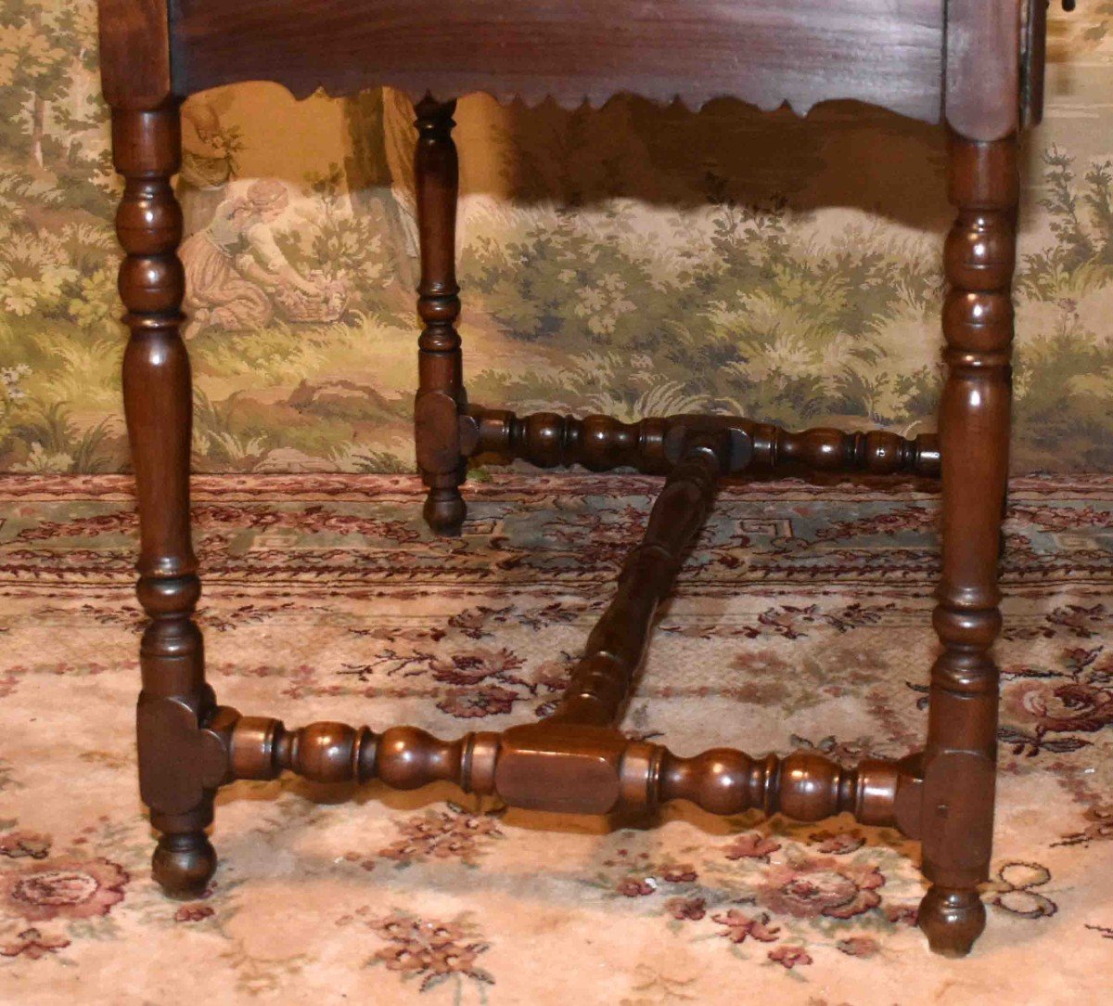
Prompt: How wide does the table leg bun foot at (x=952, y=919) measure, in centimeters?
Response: 4.5 cm

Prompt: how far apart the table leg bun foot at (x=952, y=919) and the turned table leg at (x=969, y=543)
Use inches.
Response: 10.4 in

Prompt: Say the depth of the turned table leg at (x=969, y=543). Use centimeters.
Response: 172.0 cm

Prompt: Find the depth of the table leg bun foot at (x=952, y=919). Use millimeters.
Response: 1771 mm

